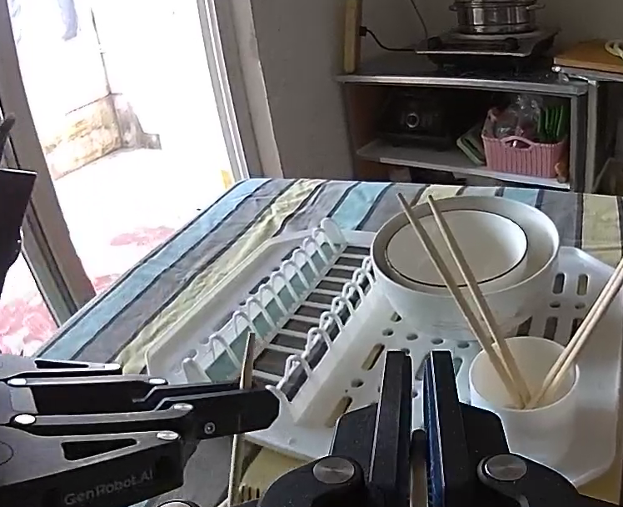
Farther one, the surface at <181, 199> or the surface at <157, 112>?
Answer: the surface at <157, 112>
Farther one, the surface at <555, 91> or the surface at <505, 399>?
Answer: the surface at <555, 91>
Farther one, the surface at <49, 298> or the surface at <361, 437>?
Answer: the surface at <49, 298>
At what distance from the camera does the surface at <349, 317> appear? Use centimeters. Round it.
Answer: about 47 cm
